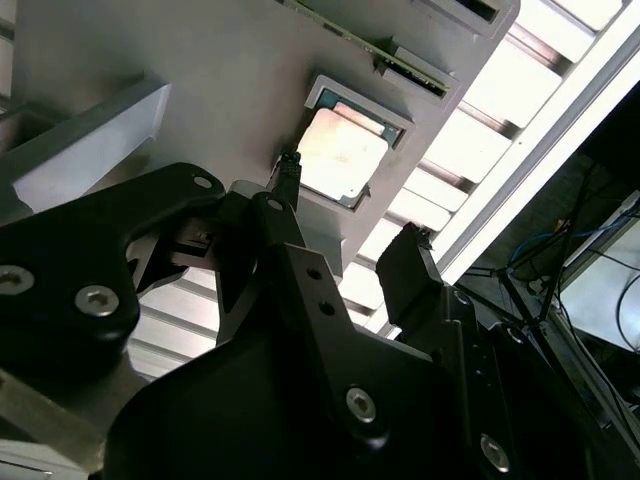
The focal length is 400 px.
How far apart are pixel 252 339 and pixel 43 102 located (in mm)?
220

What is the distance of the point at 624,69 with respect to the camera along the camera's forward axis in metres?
0.208

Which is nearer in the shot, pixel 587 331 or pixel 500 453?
pixel 500 453

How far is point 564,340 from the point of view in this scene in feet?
3.352

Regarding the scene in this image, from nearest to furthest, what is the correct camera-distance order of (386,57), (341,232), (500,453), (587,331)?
(500,453) < (386,57) < (341,232) < (587,331)

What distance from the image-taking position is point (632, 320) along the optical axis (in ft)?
4.167

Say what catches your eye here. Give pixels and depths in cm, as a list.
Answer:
- cpu [340, 154]: 21.3 cm

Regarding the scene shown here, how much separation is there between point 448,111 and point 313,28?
3.28 inches

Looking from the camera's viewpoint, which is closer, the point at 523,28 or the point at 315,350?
the point at 315,350

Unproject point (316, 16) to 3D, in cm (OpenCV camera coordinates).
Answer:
(-0.1, -10.1, 17.9)

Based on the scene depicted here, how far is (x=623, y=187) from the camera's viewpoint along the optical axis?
1.136 m

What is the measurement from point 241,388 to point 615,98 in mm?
255

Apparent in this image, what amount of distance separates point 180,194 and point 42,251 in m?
0.038

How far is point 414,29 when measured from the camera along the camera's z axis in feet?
0.632

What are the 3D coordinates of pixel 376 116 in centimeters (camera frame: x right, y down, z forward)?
(3.0, -6.3, 20.6)

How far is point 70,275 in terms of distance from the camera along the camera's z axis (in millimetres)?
65

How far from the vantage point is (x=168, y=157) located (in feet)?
0.760

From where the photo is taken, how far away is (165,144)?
227mm
